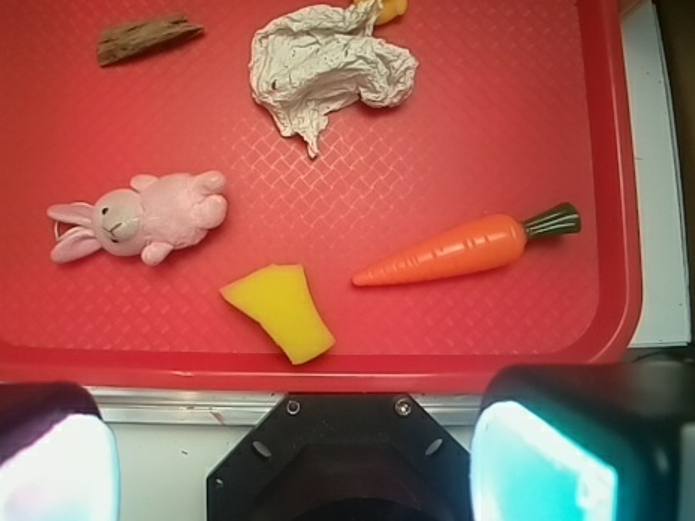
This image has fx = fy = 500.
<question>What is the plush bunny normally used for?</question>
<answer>It is a soft toy for children to play with or cuddle.</answer>
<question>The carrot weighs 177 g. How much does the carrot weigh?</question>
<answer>177 g</answer>
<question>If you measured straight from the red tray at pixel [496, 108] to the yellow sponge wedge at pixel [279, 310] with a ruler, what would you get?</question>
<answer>~177 millimeters</answer>
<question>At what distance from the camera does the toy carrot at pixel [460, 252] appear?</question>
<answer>~278 millimeters</answer>
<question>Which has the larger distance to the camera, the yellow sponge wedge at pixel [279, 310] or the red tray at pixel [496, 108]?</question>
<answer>The red tray</answer>
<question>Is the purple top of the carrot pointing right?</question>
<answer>It points right, but it's green.</answer>
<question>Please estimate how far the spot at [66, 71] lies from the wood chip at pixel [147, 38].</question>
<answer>~56 millimeters</answer>
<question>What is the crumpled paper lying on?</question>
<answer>The crumpled paper is lying on a red tray.</answer>
